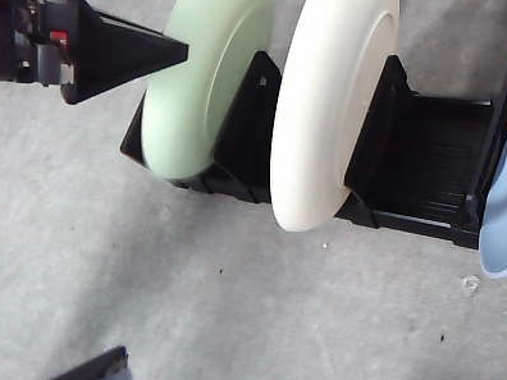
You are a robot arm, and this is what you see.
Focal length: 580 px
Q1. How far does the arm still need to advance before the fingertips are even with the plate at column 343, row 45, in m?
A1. Roughly 0.218 metres.

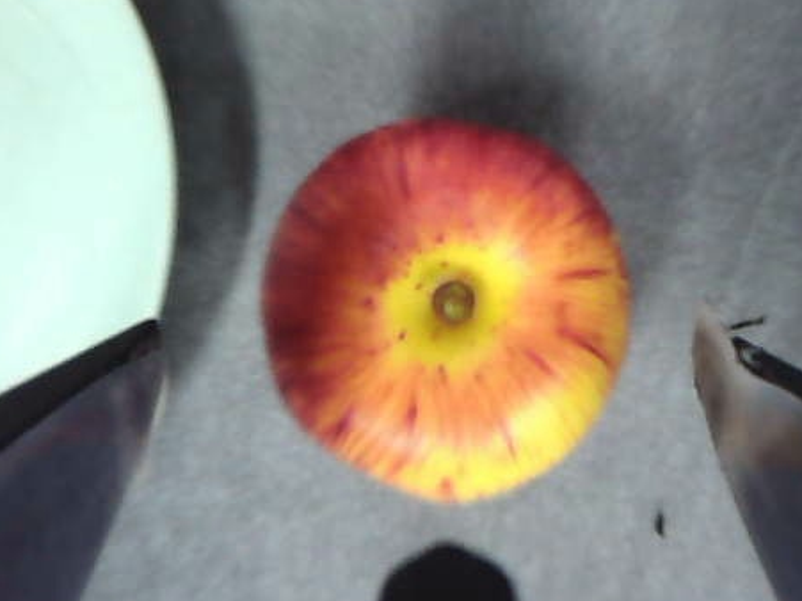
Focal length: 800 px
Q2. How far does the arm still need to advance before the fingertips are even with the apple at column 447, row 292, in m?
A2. Roughly 0.007 metres.

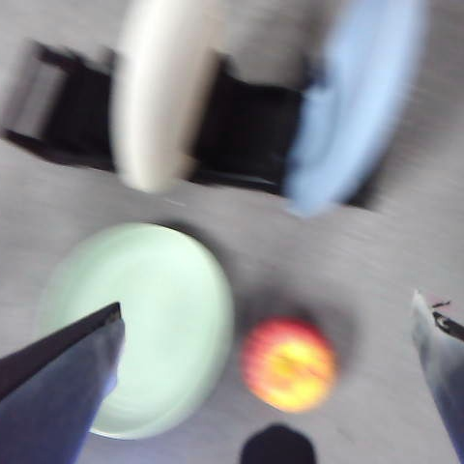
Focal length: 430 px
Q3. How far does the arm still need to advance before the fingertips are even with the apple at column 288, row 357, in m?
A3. Roughly 0.158 metres.

